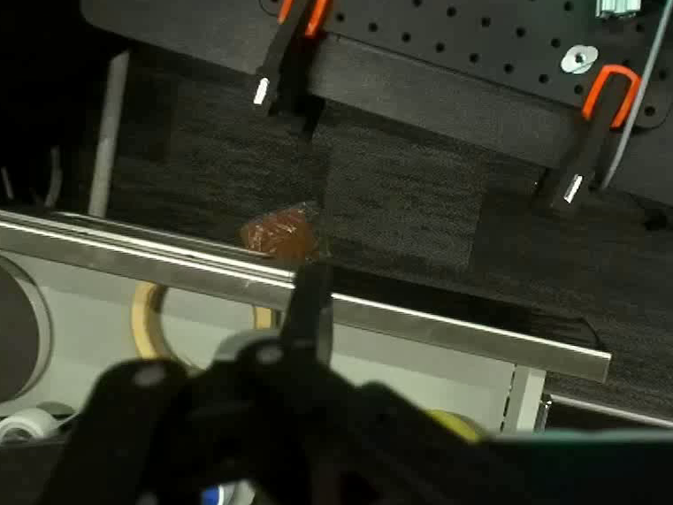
* **depth of pixel [208, 457]:** 115 mm
* **pixel [619, 263] or pixel [63, 360] in front:** pixel [63, 360]
* **camera range to pixel [353, 348]:** 453 mm
* **pixel [456, 358] distance from lens:** 436 mm
* **more remote of pixel [100, 454] and pixel [368, 246]:** pixel [368, 246]
